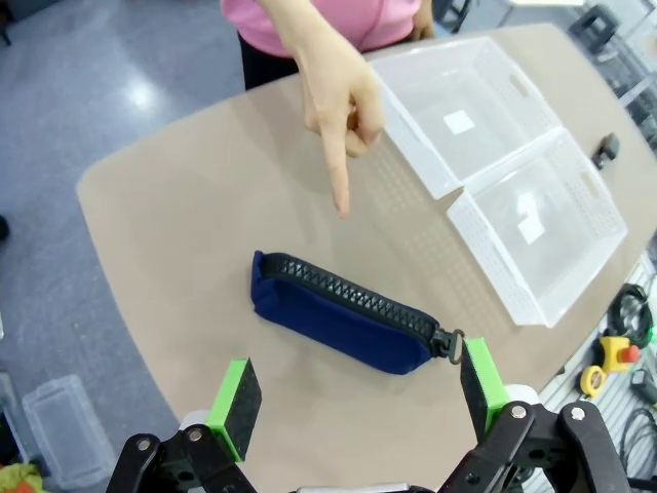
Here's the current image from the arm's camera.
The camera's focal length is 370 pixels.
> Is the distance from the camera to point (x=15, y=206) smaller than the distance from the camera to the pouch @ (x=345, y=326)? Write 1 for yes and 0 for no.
0
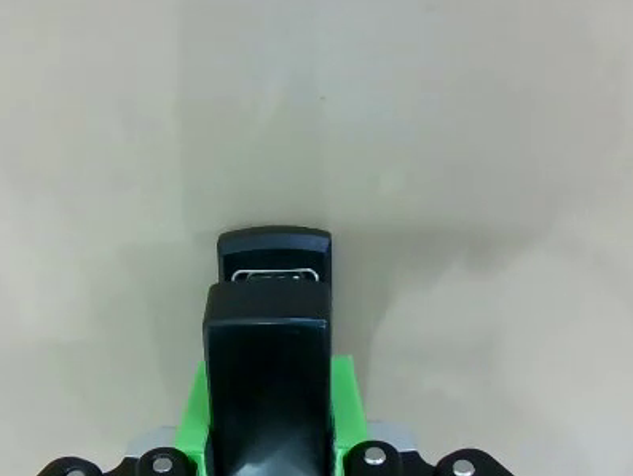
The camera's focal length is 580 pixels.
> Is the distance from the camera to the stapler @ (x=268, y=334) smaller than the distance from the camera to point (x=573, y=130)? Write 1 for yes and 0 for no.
1
